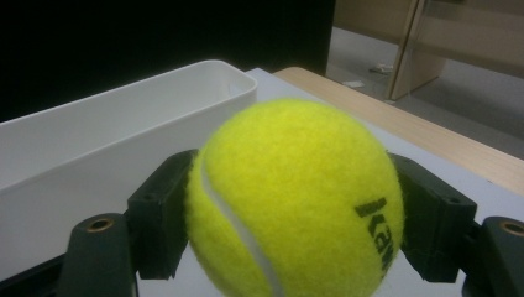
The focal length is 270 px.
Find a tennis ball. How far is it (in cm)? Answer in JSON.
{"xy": [295, 213], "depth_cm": 5.9}
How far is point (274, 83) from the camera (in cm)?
47.7
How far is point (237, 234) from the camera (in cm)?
6.3
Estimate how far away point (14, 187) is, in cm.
17.2
